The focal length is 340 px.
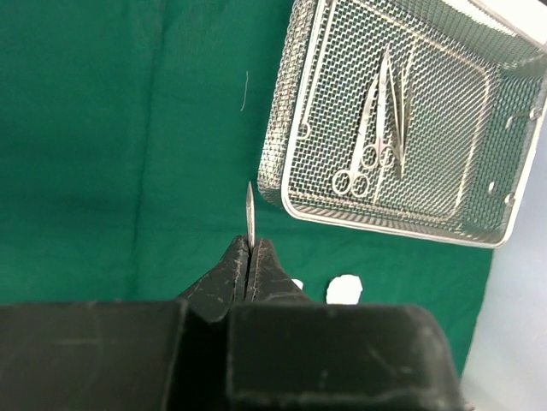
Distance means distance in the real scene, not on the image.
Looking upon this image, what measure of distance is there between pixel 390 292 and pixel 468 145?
0.233 meters

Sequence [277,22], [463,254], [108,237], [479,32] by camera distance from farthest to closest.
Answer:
[463,254] > [479,32] > [277,22] > [108,237]

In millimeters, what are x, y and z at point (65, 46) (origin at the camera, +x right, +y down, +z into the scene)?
(-153, -123, 252)

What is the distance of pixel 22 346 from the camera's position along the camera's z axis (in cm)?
3.2

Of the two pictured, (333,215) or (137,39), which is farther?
(333,215)

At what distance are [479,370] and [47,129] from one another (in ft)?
2.436

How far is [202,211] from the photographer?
0.323m

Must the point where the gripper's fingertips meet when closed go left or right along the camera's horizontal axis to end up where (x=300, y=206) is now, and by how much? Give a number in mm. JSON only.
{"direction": "right", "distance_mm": 38}

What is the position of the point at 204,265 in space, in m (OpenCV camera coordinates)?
(-0.062, 0.056, 0.335)

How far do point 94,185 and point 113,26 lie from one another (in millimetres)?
127

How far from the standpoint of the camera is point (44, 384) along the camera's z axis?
0.030 m

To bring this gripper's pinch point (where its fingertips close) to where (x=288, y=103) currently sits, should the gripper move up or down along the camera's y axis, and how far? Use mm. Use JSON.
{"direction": "up", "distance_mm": 107}

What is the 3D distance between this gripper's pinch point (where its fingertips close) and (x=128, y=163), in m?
0.187

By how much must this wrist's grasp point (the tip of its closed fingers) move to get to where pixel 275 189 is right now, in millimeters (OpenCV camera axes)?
(13, -33, 140)

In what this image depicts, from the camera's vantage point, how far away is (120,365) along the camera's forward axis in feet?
0.100

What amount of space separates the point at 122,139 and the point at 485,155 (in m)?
0.468

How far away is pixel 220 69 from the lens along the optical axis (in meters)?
0.305

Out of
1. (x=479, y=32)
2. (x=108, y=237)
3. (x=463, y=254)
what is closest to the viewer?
(x=108, y=237)

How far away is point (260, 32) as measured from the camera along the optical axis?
313 mm

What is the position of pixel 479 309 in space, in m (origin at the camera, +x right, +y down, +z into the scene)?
(0.365, 0.172, 0.569)

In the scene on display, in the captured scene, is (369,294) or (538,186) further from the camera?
(538,186)

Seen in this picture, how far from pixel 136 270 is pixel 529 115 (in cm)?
50.5

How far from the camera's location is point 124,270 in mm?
303

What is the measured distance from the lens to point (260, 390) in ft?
0.096

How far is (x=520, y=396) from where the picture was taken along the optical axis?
0.545 meters

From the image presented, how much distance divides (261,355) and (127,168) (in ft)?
0.940

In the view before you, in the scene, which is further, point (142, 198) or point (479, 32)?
point (479, 32)
